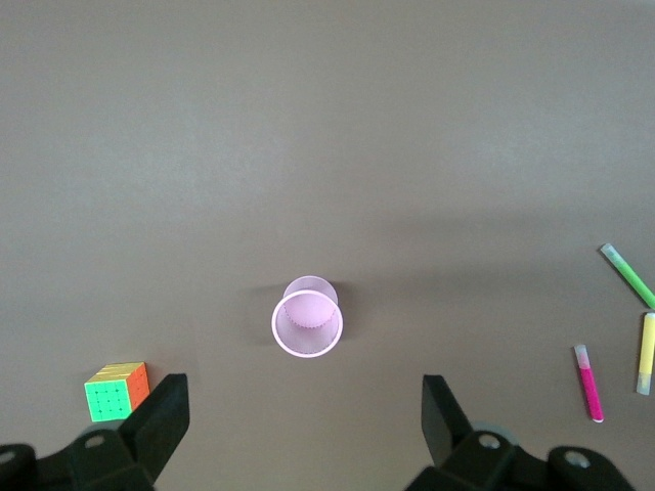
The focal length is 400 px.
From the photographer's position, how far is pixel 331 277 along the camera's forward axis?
1.949 feet

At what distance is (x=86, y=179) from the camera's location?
56.7cm

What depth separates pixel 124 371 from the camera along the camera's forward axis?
58.2 cm

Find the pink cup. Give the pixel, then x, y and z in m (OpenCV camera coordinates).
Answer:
(308, 322), at (-0.033, 0.109, 0.593)

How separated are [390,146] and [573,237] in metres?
0.309

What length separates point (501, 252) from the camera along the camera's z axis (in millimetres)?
593

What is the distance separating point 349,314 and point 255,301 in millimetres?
144

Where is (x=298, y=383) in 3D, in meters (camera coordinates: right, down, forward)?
(-0.050, 0.208, 0.619)

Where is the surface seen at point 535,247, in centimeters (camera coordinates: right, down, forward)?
(30.8, -0.4, 59.2)

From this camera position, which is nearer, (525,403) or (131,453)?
(131,453)

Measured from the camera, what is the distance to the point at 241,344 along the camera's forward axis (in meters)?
0.609

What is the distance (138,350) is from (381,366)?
37.6 cm

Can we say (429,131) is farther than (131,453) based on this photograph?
Yes

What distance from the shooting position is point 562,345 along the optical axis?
2.024 feet

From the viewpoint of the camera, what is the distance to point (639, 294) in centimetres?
60.5

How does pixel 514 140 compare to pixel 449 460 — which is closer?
pixel 449 460

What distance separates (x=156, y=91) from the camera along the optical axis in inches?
21.62

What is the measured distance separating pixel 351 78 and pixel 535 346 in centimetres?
49.2
